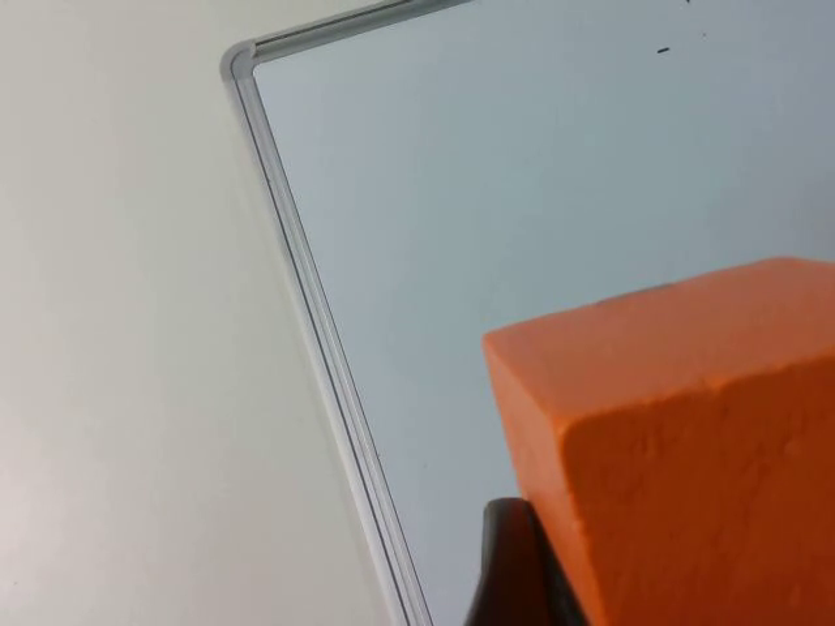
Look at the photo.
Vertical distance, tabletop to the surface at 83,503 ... 0 cm.
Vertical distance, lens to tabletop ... 39 cm.
